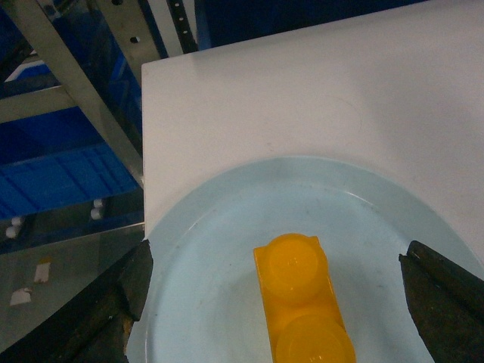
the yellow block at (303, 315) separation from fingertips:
3 centimetres
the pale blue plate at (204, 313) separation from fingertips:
8 centimetres
